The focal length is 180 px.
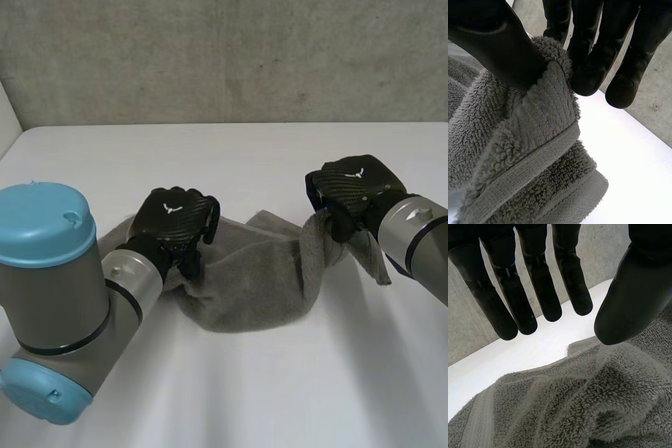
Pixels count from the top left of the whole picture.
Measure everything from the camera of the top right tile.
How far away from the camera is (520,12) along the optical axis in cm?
85.9

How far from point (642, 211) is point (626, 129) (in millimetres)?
263

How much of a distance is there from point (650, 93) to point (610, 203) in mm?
433

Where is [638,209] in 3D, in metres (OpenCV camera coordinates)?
(0.130, 0.162, 0.303)

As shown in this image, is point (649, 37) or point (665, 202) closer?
point (649, 37)

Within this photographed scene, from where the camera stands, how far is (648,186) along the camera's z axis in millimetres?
366

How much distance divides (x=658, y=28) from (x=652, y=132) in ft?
1.931

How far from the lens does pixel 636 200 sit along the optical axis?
31.7 cm

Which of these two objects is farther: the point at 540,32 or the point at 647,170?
the point at 540,32

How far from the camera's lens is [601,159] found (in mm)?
363

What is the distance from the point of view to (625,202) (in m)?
0.301

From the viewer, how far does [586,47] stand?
139 millimetres

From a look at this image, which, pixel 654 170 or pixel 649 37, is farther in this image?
pixel 654 170

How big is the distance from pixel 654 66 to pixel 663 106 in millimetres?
130

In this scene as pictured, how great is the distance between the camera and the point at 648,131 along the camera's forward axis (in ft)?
1.984

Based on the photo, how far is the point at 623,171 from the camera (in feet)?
1.199

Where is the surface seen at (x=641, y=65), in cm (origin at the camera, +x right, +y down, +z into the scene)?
(5.2, -2.9, 11.5)
